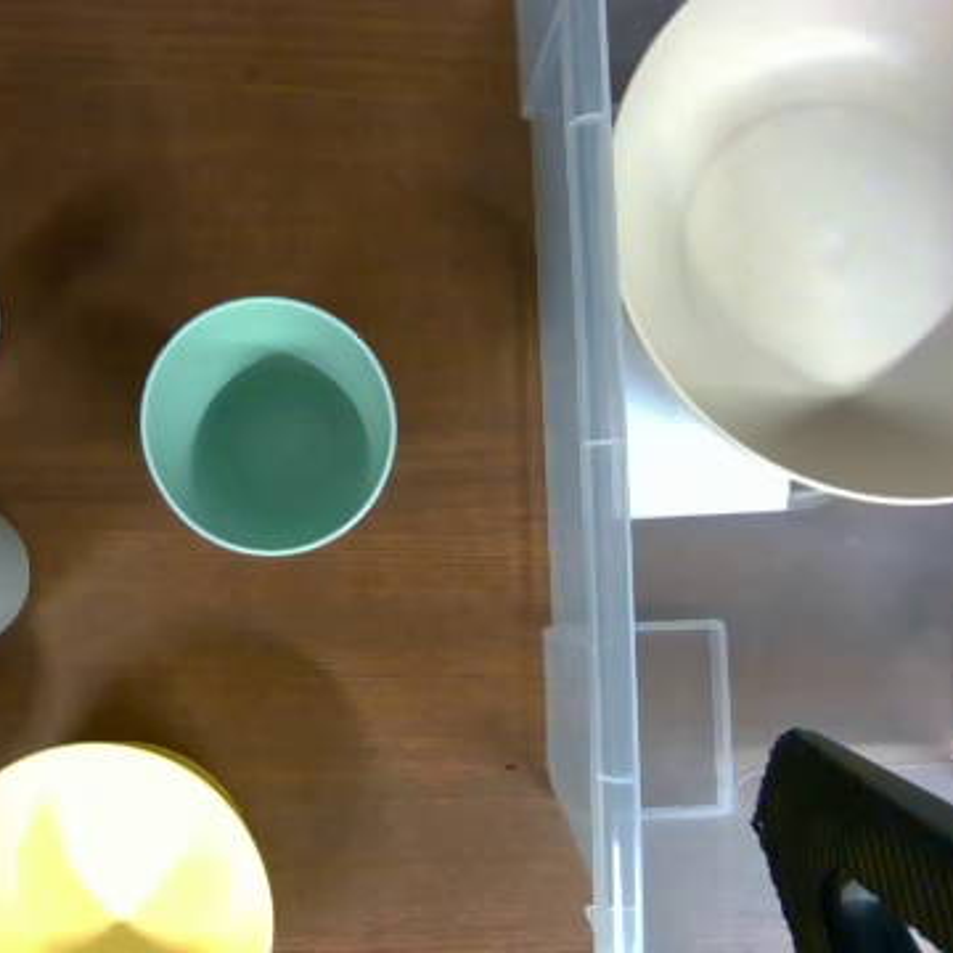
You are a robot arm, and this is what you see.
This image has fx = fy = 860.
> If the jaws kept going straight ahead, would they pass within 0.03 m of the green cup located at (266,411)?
No
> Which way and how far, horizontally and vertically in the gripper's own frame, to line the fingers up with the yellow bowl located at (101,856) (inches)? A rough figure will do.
Left 4 in, down 8 in
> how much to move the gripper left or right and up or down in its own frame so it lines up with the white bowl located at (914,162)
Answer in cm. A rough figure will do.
Right 22 cm, up 4 cm
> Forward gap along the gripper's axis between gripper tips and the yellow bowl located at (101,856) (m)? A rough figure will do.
0.16 m
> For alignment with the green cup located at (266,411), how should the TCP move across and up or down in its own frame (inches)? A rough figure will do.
Left 1 in, down 2 in
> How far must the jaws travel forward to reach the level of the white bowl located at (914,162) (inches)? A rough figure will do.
12 in
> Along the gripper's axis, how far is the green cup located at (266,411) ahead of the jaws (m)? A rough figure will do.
0.24 m
